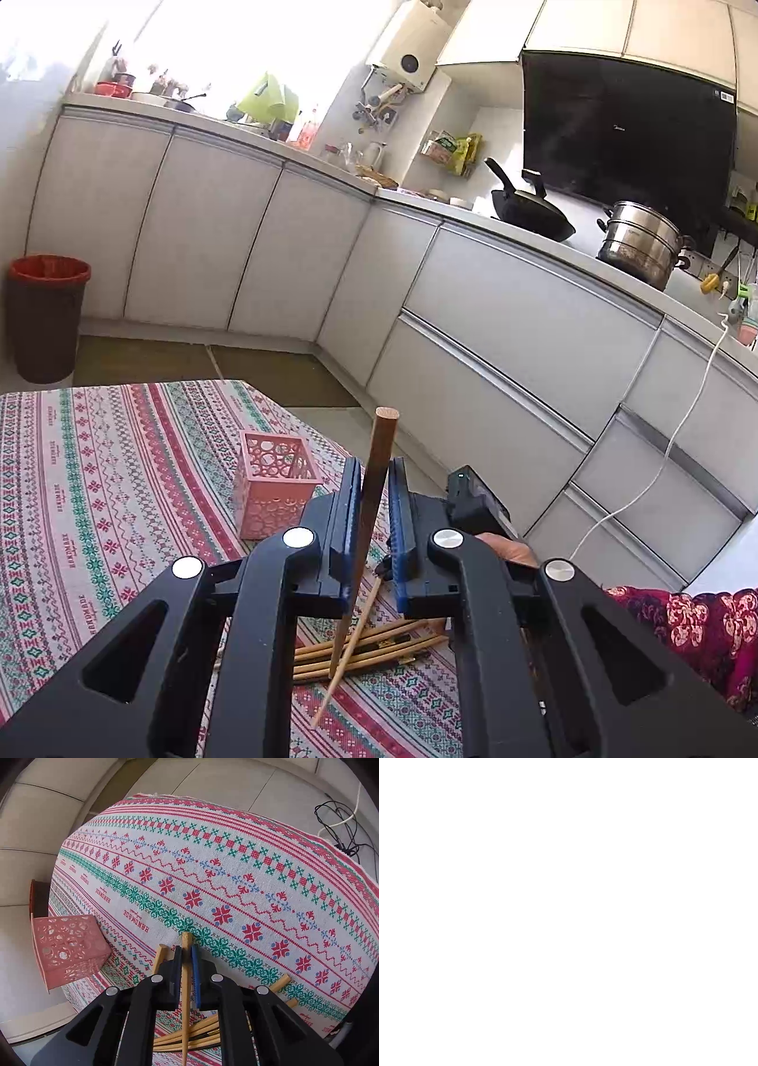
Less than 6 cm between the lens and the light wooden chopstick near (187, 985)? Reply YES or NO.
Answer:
NO.
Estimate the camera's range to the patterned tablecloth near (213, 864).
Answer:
Around 11.7 cm.
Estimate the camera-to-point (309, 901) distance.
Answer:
Around 8.6 cm.
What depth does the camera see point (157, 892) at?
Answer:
Around 14.1 cm.
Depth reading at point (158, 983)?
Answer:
Around 6.8 cm.
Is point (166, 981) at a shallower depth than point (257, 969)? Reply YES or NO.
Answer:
YES.
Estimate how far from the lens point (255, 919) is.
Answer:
Around 10.7 cm.
